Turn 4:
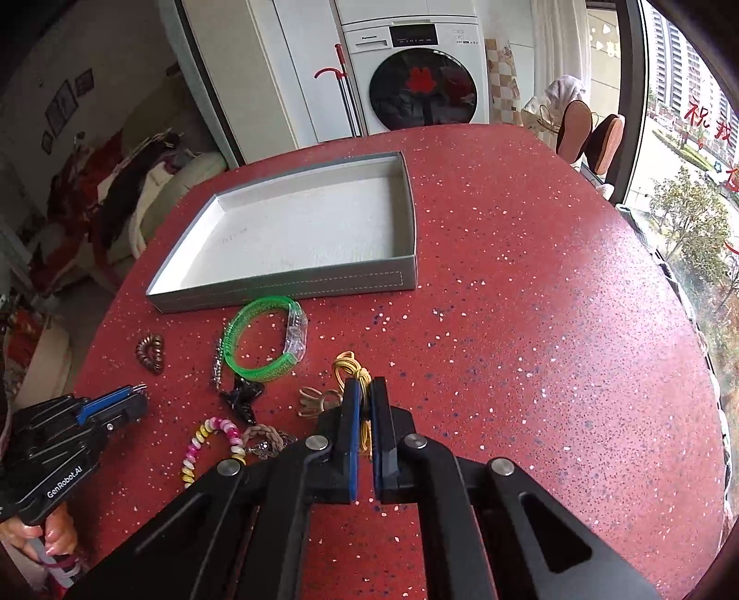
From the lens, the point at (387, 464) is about 0.066m away.
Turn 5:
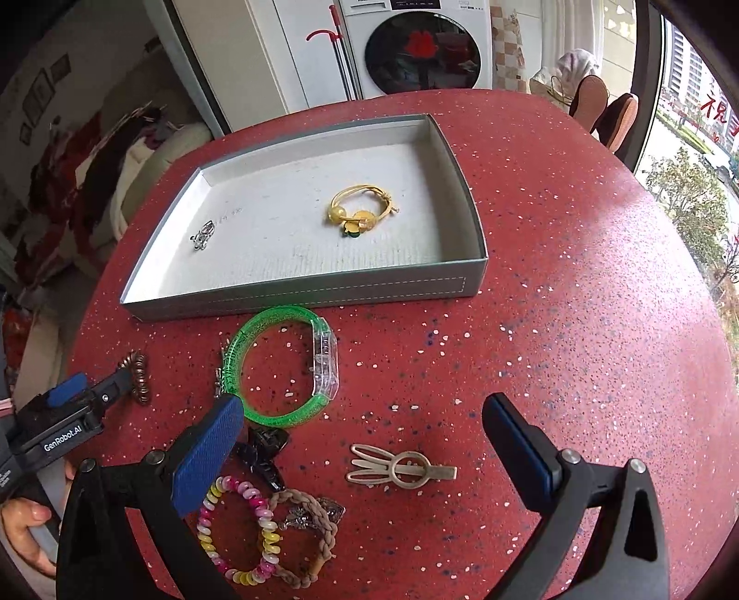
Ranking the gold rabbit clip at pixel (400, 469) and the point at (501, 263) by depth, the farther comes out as the point at (501, 263).
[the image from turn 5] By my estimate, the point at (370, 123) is 0.253m from the camera.
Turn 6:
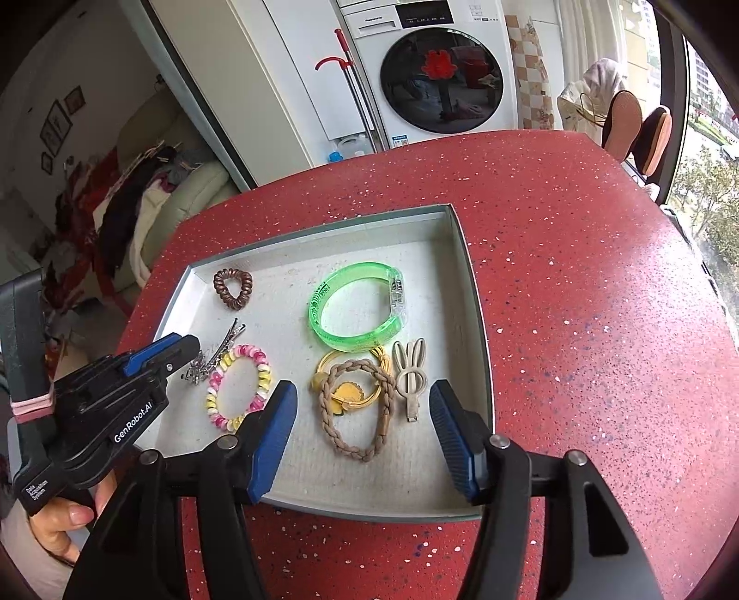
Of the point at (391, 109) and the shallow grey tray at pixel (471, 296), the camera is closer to the shallow grey tray at pixel (471, 296).
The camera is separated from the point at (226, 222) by 0.395m.
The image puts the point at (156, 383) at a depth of 0.128m.
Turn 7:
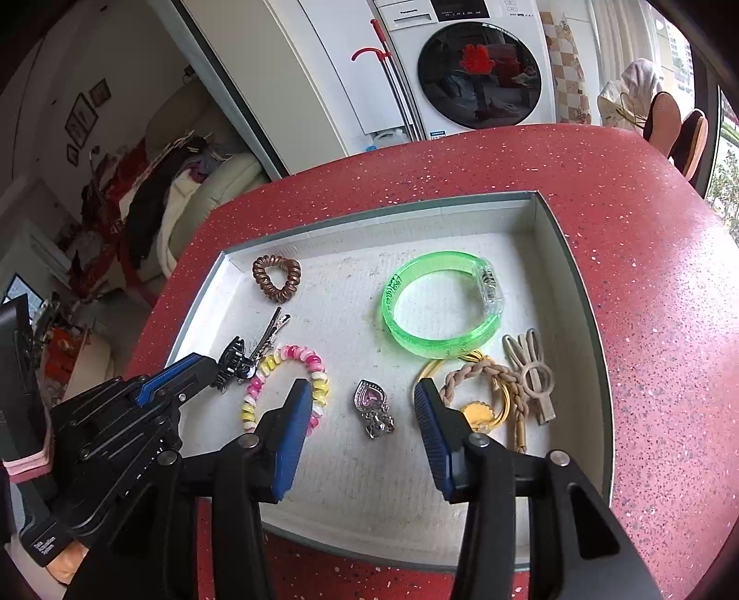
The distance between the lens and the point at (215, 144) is 0.992m.
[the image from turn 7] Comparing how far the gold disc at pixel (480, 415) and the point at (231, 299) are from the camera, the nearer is the gold disc at pixel (480, 415).
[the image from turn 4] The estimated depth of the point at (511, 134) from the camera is 0.401m.
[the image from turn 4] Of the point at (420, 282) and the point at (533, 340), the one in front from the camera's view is the point at (533, 340).
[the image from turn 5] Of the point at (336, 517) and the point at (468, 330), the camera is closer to the point at (336, 517).
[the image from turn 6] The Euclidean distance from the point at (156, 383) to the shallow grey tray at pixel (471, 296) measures 0.193m.
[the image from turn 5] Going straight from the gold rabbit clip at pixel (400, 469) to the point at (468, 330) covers 0.087m.
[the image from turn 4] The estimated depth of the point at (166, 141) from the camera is 0.928m.
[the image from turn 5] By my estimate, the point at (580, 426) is 0.115m from the camera.
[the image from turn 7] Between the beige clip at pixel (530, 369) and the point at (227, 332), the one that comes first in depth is the beige clip at pixel (530, 369).
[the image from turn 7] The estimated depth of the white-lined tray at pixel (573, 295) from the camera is 0.119m.
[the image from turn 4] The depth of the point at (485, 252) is 0.235m.
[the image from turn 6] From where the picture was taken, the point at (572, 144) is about 0.263m away.
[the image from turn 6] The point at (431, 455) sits 0.145m from the camera.
